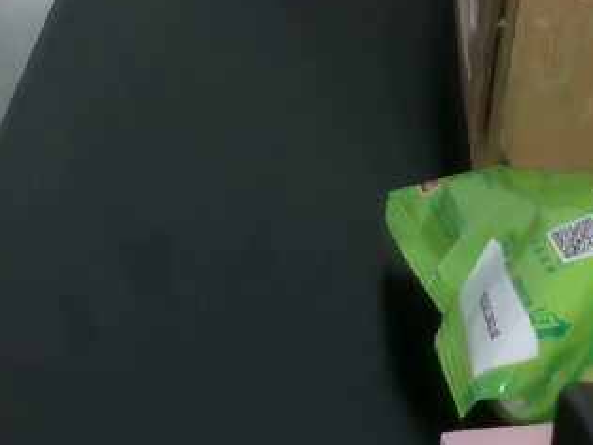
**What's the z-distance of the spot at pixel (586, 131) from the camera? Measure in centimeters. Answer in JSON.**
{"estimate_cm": 38.5}

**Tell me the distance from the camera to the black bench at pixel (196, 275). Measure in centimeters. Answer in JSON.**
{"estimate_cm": 40.6}

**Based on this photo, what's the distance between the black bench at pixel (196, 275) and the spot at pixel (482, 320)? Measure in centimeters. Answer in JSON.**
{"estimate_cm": 11.9}

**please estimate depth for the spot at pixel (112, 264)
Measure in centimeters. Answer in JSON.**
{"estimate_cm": 40.9}

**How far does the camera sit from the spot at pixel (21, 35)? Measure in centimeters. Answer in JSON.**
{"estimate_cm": 64.4}

